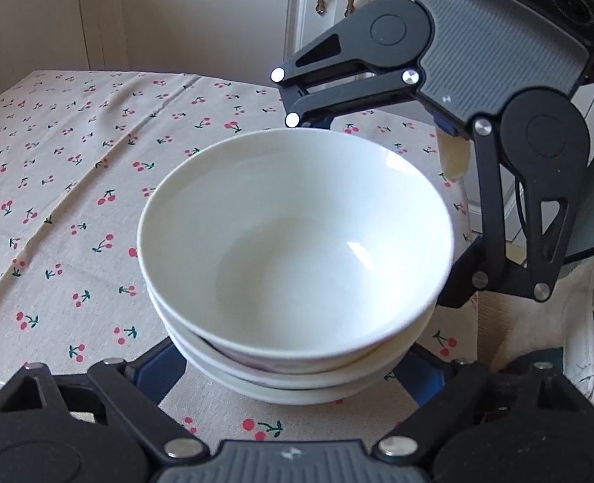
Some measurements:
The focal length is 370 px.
1. Which one is more distant from the lens: the cherry-print tablecloth at <49, 218> or the point at <227, 92>? Reply in plain English.
Measured from the camera, the farther of the cherry-print tablecloth at <49, 218> and the point at <227, 92> is the point at <227, 92>.
2. Which one is more distant from the lens: the point at <222, 398> or the point at <460, 125>? Reply in plain English.
Measured from the camera, the farther of the point at <222, 398> and the point at <460, 125> is the point at <222, 398>.
3. Which one is more distant from the lens: the point at <448, 316> or the point at <489, 20>? Reply in plain English.
Measured from the camera, the farther of the point at <448, 316> and the point at <489, 20> is the point at <448, 316>.
4. If you stretched a string from the cherry-print tablecloth at <49, 218> straight to the point at <227, 92>, how long would it be? Reply in plain English.
The segment joining the cherry-print tablecloth at <49, 218> and the point at <227, 92> has a length of 225 mm.
5. Distance of the point at <139, 339> from the lens? Reply in plain English.
Seen from the camera, the point at <139, 339> lies at a depth of 180 mm.
6. how far between the point at <139, 339> and the point at <242, 408>
Reply in plain English.
A straight line from the point at <139, 339> to the point at <242, 408> would be 68 mm long.
